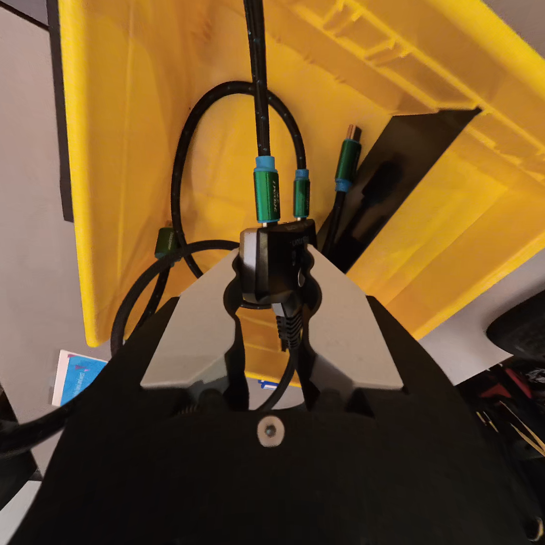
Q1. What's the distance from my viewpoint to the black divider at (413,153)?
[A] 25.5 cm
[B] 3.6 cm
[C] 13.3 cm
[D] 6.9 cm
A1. C

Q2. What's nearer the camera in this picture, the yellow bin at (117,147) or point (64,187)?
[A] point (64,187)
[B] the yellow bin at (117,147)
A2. B

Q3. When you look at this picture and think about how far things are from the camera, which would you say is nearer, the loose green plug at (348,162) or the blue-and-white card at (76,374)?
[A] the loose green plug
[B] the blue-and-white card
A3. A

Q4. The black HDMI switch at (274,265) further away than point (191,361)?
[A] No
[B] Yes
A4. B

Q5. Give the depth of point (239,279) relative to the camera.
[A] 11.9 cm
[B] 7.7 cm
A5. A

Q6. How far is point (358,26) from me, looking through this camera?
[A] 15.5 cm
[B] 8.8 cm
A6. B

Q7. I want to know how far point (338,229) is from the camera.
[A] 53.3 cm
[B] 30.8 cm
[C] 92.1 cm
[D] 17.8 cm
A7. D

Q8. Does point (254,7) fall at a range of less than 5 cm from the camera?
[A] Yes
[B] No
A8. B

